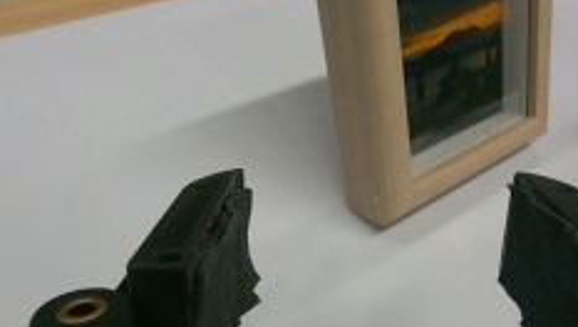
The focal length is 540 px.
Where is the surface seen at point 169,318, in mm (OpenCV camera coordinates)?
(-16, 21, 72)

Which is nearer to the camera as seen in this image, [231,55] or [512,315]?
[512,315]

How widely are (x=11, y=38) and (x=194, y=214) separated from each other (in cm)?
31.7

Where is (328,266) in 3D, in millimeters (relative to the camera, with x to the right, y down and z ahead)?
(17, 44, 225)

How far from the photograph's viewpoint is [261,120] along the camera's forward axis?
0.30 m

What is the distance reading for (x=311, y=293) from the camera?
214mm

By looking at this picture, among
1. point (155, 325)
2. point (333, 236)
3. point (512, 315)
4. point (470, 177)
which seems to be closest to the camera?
point (155, 325)

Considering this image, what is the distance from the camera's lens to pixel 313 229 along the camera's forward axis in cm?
24.0

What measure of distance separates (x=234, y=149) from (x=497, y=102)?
13.6cm

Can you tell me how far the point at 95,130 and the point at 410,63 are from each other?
163 millimetres

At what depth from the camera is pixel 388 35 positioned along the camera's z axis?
7.99 inches

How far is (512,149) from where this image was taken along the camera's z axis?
27.4 centimetres

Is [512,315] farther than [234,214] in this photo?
Yes

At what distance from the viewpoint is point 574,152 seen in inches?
11.28

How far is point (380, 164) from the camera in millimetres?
223

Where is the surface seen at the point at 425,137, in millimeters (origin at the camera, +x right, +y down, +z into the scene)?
(63, -12, 246)

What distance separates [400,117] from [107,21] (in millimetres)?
235

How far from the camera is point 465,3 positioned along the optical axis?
0.24 meters

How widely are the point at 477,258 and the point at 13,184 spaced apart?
0.697ft

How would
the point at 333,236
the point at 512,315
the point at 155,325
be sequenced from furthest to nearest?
the point at 333,236 > the point at 512,315 > the point at 155,325

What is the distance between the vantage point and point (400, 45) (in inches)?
8.27

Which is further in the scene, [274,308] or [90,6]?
[90,6]

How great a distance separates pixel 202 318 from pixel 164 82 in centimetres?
26.1
